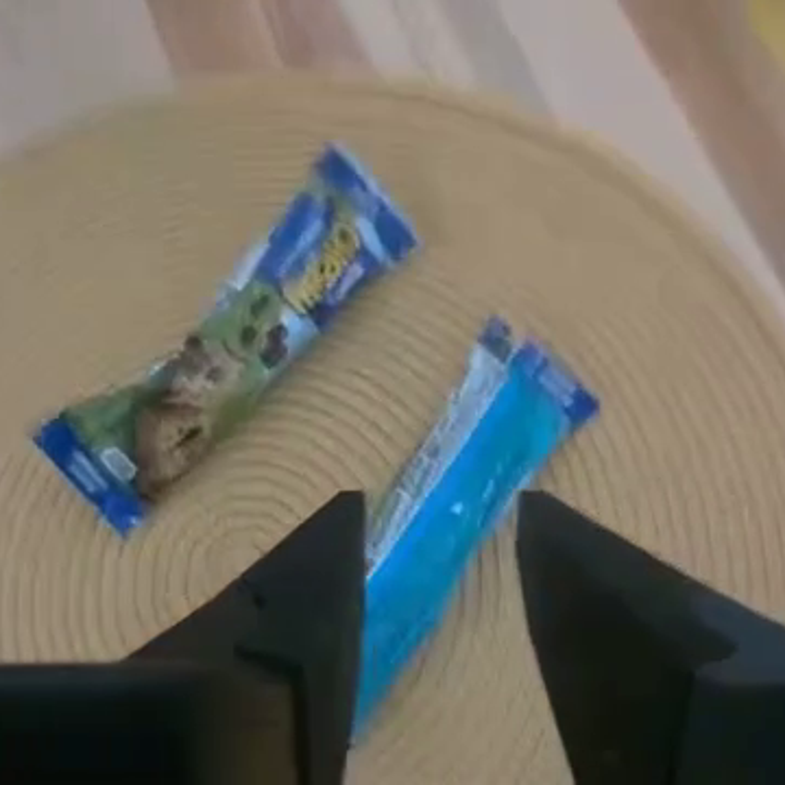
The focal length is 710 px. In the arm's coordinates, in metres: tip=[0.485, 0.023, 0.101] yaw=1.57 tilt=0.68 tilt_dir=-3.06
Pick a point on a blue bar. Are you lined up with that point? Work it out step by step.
Blue bar: pixel (472, 463)
Spot straight below the gripper: (437, 562)
Offset right in the image: about 0.011 m
Offset up in the image: about 0.027 m
Image right, in the arm's axes = (cos(yaw), sin(yaw)) = (cos(1.57), sin(1.57)) = (0.001, 1.000)
Image up, in the arm's axes = (-sin(yaw), cos(yaw)) = (-1.000, 0.001)
Move = offset right * image right + offset up * image up = 0.011 * (0.001, 1.000) + 0.027 * (-1.000, 0.001) = (-0.027, 0.011) m
New position = tip + move = (0.485, 0.023) + (-0.027, 0.011) = (0.458, 0.034) m
Length of the move = sqrt((-0.027)^2 + 0.011^2) = 0.029 m
Lined up (within 0.02 m)? 0.029 >= 0.02, so no
